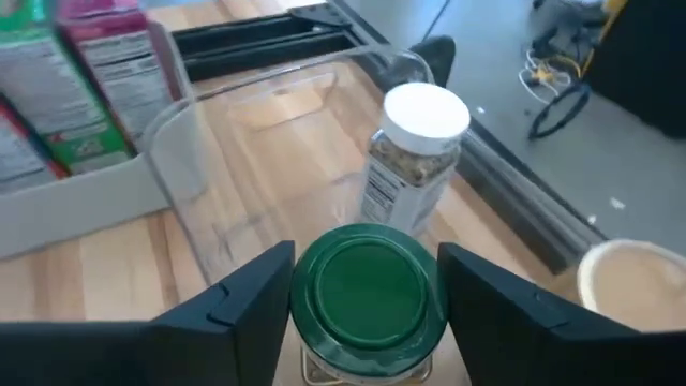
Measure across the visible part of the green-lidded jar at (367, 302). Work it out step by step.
Actual size ≈ 3.9 cm
Endpoints: (293, 316), (436, 290)
Size in the image = sqrt((436 - 293)^2 + (316 - 290)^2) = 145 px
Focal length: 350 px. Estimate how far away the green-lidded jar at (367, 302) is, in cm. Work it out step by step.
Depth = focal length * actual size / size in the image = 350 * 3.9 / 145 = 9.4 cm
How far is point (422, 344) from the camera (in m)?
0.087
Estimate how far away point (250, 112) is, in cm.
33.9
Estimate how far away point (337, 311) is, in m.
0.090
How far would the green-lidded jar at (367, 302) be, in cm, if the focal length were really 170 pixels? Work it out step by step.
Depth = focal length * actual size / size in the image = 170 * 3.9 / 145 = 4.6 cm
